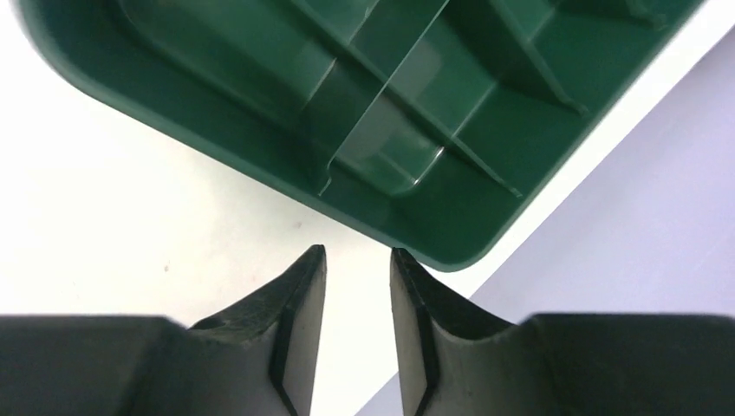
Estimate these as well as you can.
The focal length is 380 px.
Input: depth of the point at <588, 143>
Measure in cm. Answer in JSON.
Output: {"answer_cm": 36.2}
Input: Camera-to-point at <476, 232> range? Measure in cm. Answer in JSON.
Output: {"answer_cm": 24.6}
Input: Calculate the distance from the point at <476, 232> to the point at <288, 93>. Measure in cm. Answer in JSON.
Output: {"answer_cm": 14.7}
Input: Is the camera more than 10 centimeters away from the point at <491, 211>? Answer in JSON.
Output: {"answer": true}
